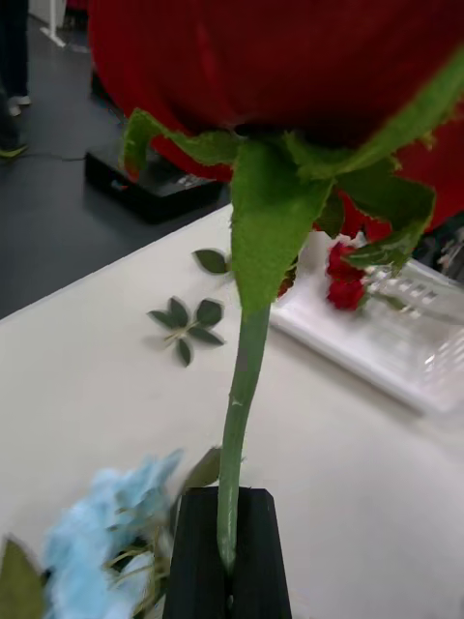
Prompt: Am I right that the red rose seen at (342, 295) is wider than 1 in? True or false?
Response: True

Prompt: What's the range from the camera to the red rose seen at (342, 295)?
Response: Depth: 27 in.

